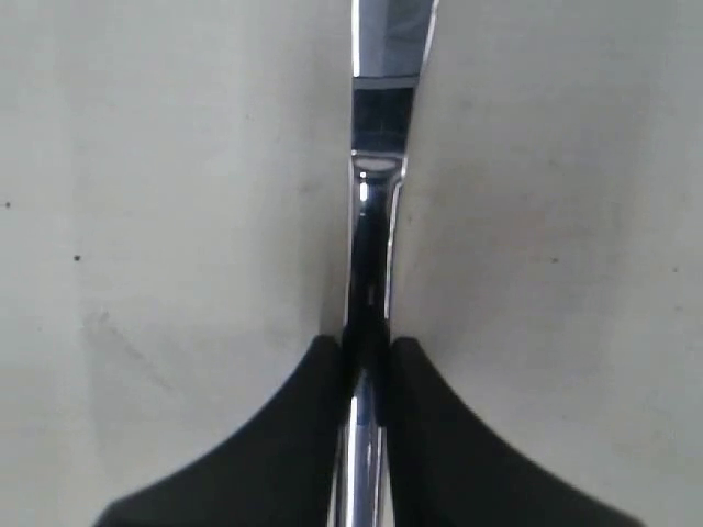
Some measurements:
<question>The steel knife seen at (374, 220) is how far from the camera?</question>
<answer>about 114 millimeters</answer>
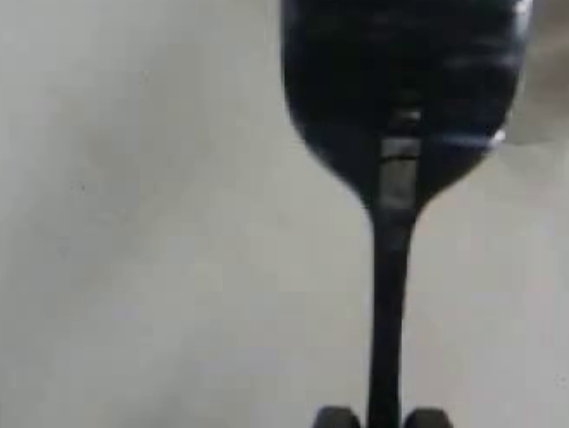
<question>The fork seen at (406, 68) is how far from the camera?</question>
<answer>about 97 millimeters</answer>
